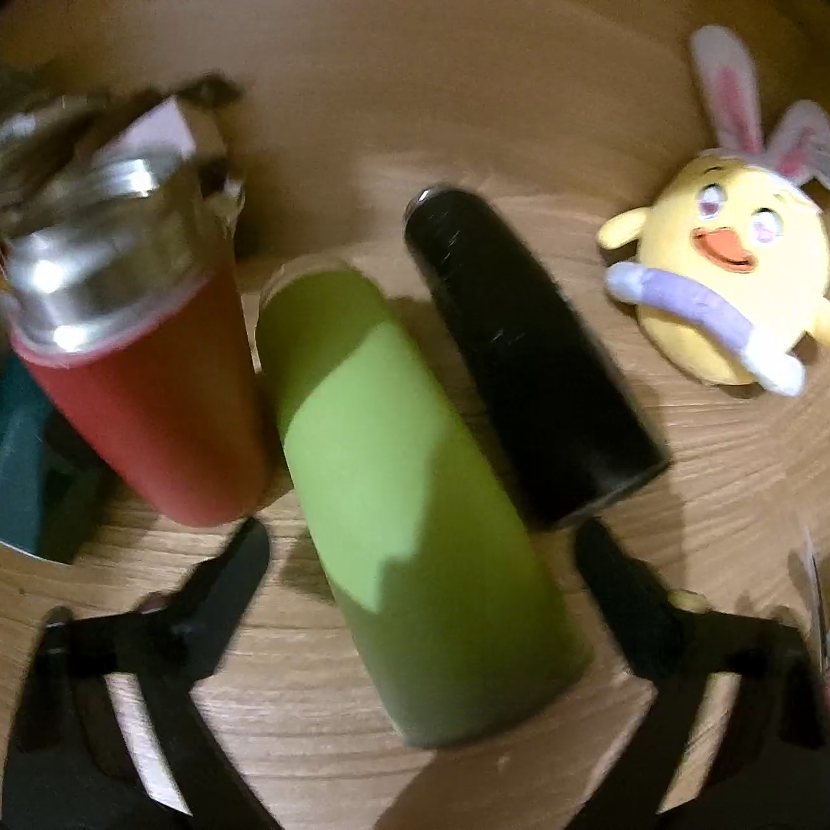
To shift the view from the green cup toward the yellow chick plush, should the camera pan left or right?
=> Right.
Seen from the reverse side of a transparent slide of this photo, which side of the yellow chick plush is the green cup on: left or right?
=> Right.
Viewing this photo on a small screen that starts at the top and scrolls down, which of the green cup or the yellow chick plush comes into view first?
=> The yellow chick plush.
